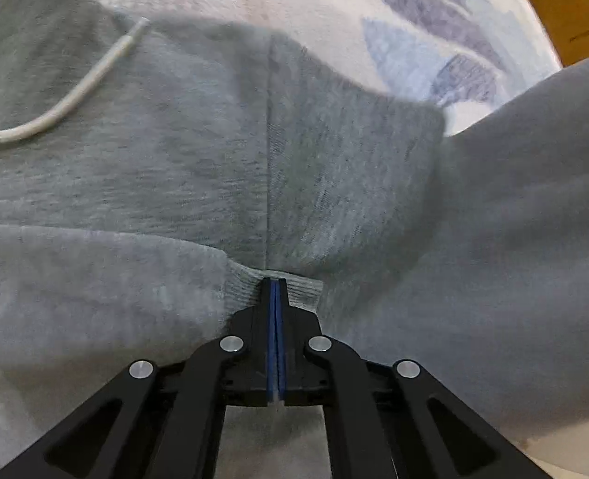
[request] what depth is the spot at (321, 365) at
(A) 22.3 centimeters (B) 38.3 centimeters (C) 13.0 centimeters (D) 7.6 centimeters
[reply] (D) 7.6 centimeters
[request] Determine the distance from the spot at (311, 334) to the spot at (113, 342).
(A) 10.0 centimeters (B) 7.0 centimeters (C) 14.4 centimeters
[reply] (B) 7.0 centimeters
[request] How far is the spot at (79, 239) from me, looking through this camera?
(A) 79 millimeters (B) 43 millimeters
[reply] (A) 79 millimeters
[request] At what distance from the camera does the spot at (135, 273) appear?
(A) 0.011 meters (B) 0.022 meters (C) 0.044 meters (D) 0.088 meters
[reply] (D) 0.088 meters
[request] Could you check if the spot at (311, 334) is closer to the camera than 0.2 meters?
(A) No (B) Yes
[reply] (B) Yes
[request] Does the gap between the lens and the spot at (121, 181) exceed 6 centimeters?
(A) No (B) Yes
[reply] (B) Yes
